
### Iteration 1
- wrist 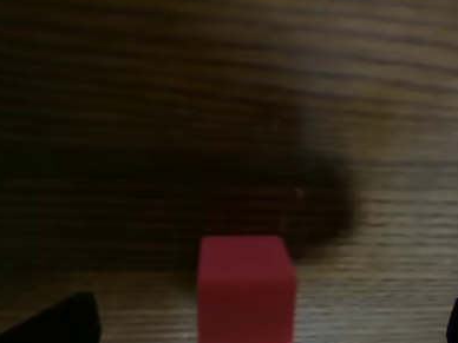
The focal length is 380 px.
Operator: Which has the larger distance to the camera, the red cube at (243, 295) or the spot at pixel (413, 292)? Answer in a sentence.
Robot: Of the red cube at (243, 295) and the spot at pixel (413, 292), the camera is farther from the spot at pixel (413, 292).
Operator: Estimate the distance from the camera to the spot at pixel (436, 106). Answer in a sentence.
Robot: The range from the camera to the spot at pixel (436, 106) is 11.6 centimetres.
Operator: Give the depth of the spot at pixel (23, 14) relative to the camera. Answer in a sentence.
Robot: The distance from the camera to the spot at pixel (23, 14) is 10.9 centimetres.
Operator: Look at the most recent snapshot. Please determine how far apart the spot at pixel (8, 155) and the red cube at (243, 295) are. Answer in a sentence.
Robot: The estimated distance from the red cube at (243, 295) to the spot at pixel (8, 155) is 7.8 centimetres.

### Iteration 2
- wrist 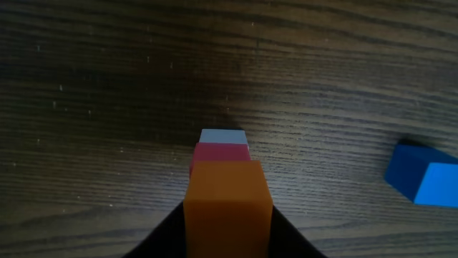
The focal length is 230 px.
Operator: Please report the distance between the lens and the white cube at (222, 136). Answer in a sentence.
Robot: The white cube at (222, 136) appears at a camera distance of 12.7 centimetres.
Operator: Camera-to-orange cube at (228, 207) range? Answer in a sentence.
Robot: The depth of the orange cube at (228, 207) is 6.9 centimetres.
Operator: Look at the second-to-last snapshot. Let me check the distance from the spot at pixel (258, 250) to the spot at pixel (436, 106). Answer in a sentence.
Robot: A string stretched from the spot at pixel (258, 250) to the spot at pixel (436, 106) would measure 7.2 centimetres.

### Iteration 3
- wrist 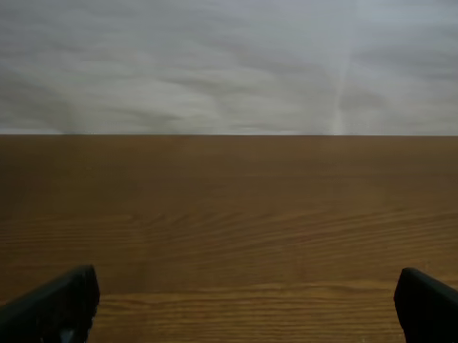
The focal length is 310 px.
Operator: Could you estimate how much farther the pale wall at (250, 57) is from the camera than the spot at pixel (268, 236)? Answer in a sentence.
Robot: The camera's distance to the pale wall at (250, 57) is greater than its distance to the spot at pixel (268, 236) by 19.9 centimetres.
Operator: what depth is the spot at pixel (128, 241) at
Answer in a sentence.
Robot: The spot at pixel (128, 241) sits 36.7 centimetres from the camera.
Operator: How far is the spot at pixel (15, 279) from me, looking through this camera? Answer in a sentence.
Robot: The camera depth at the spot at pixel (15, 279) is 31.8 centimetres.
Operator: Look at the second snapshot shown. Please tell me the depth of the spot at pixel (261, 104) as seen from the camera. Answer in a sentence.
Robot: The camera depth at the spot at pixel (261, 104) is 13.7 centimetres.

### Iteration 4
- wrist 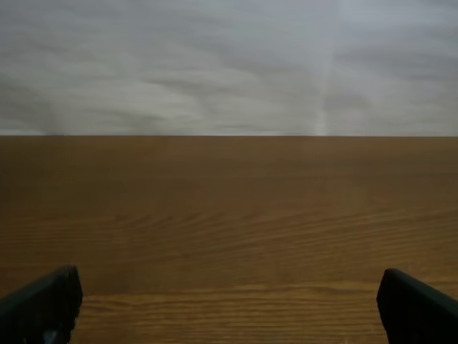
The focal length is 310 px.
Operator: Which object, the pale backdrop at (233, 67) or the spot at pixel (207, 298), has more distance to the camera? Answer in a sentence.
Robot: Between the pale backdrop at (233, 67) and the spot at pixel (207, 298), the greater distance from the camera belongs to the pale backdrop at (233, 67).
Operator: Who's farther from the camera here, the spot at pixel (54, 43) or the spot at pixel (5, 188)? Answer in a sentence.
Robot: Seen from the camera, of the spot at pixel (54, 43) and the spot at pixel (5, 188) the further one is the spot at pixel (54, 43).
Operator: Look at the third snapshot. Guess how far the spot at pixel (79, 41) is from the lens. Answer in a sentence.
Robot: The camera depth at the spot at pixel (79, 41) is 55.0 centimetres.
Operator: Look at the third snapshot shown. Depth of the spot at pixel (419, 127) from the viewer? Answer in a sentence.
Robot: Along the camera's viewing axis, the spot at pixel (419, 127) is 66.0 centimetres out.
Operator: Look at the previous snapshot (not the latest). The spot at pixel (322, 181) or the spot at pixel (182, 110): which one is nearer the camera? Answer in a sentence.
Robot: Weighing the spot at pixel (322, 181) against the spot at pixel (182, 110) for camera distance, the nearer is the spot at pixel (322, 181).
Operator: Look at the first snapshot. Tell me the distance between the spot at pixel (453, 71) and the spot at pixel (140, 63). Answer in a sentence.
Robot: Measured point to point, the spot at pixel (453, 71) and the spot at pixel (140, 63) are 9.5 centimetres apart.
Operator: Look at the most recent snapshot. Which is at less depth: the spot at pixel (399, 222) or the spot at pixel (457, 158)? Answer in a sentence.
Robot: When the spot at pixel (399, 222) and the spot at pixel (457, 158) are compared by distance to the camera, the closer is the spot at pixel (399, 222).
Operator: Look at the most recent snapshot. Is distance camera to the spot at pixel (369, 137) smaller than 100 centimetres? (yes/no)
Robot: Yes
